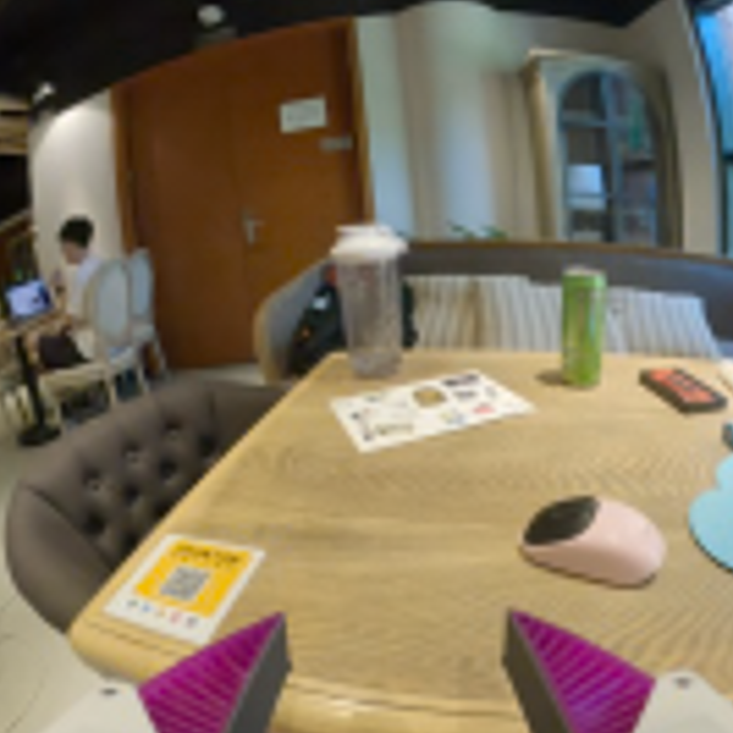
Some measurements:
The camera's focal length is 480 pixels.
Input: Estimate depth: point x=642, y=702.
Options: 3cm | 2cm | 7cm | 5cm
Output: 7cm
Input: From this vantage point, how far off is point x=697, y=245?
Options: 223cm | 114cm | 436cm | 853cm
Output: 223cm
Input: If I'm looking through this camera, how far away is the table @ x=372, y=592?
Options: 10cm | 30cm | 6cm | 18cm
Output: 30cm
Input: what depth is point x=686, y=631 at
Options: 21cm | 12cm
Output: 21cm
Input: Point x=603, y=179 or point x=206, y=372: which one is nearer the camera?
Options: point x=603, y=179 | point x=206, y=372
Output: point x=603, y=179
